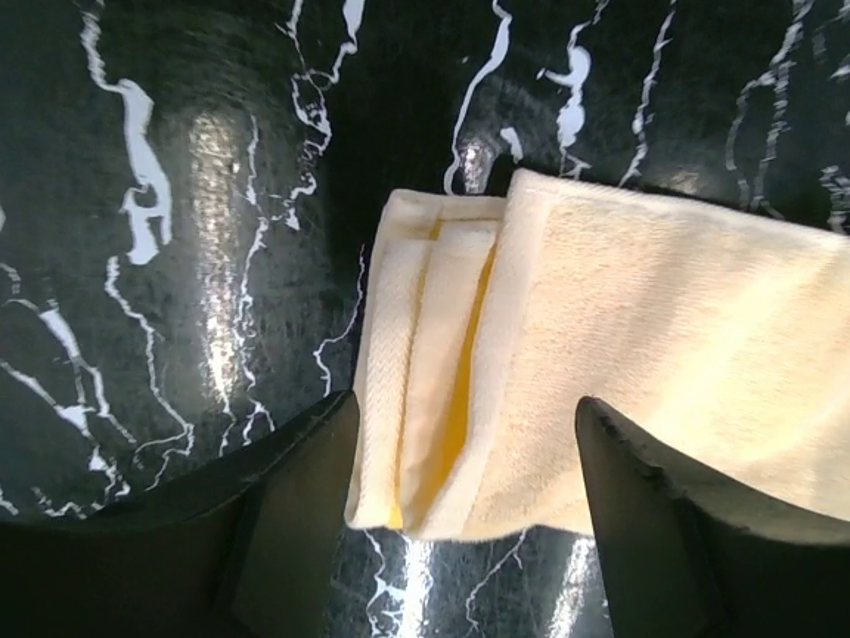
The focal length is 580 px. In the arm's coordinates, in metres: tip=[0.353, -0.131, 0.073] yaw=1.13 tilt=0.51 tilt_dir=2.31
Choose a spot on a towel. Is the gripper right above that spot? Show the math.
Towel: pixel (775, 347)
Spot straight below the gripper: (444, 352)
Error right in the picture ≈ 0.123 m
Error up in the picture ≈ -0.007 m
Picture right, in the arm's axes = (cos(yaw), sin(yaw)) = (cos(1.13), sin(1.13)) = (0.427, 0.904)
Picture up, in the arm's axes = (-sin(yaw), cos(yaw)) = (-0.904, 0.427)
Move = error right * picture right + error up * picture up = 0.123 * (0.427, 0.904) + (-0.007) * (-0.904, 0.427) = (0.059, 0.108) m
Goal = tip + move = (0.353, -0.131) + (0.059, 0.108) = (0.412, -0.023) m
Distance to move = sqrt(0.059^2 + 0.108^2) = 0.123 m
Lined up (within 0.02 m)? 0.123 >= 0.02, so no
